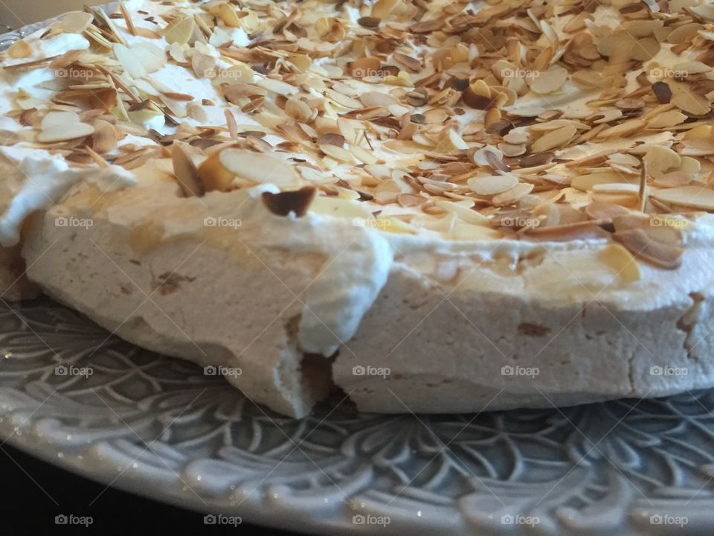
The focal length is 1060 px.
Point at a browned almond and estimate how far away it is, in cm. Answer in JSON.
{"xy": [650, 249], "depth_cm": 23.7}
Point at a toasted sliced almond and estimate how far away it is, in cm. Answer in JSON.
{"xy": [257, 167], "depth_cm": 25.2}
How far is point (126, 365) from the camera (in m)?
0.264
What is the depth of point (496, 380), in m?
0.239
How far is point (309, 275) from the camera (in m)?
0.234
